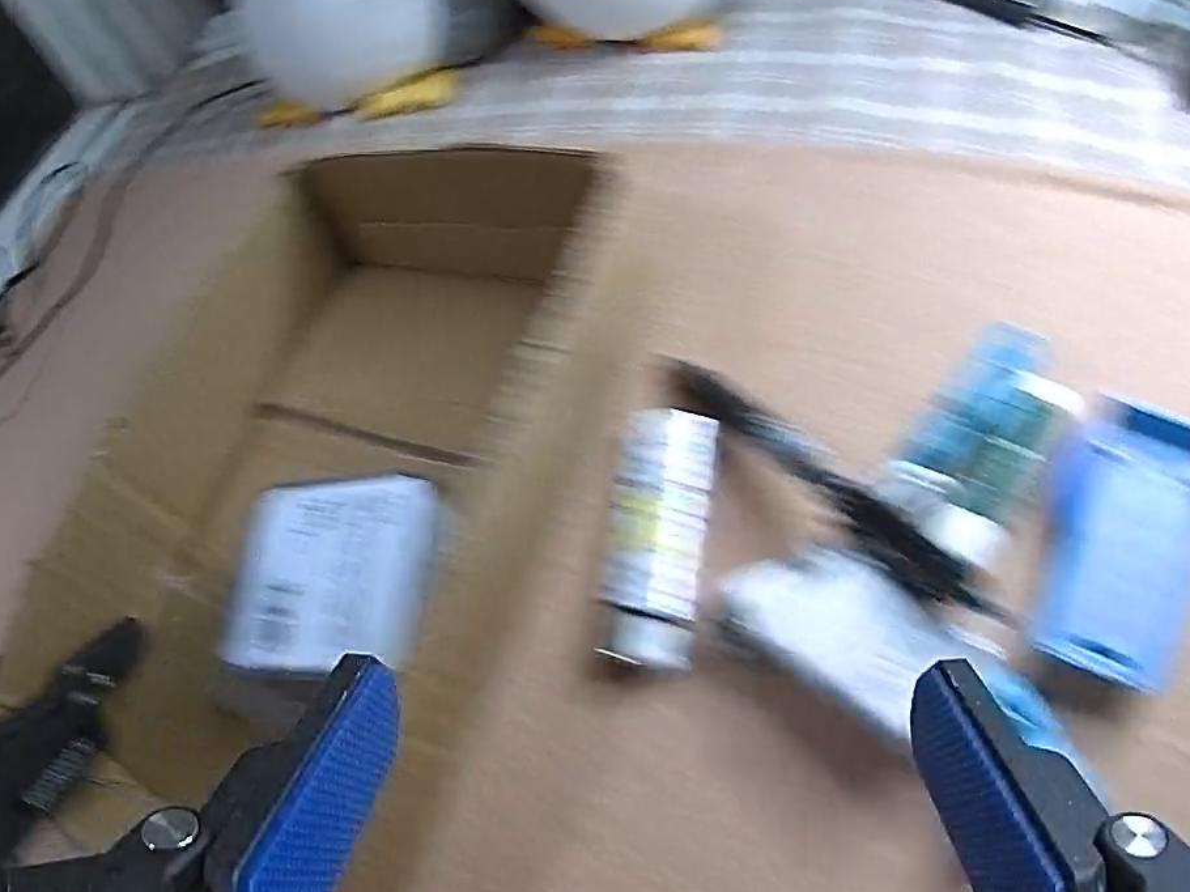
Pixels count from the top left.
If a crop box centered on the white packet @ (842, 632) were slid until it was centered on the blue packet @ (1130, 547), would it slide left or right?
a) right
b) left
a
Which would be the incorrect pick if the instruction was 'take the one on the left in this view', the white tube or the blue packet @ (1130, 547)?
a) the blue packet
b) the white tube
a
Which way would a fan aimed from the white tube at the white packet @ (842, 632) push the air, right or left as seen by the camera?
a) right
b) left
a
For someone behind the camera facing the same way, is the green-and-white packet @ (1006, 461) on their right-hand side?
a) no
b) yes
b
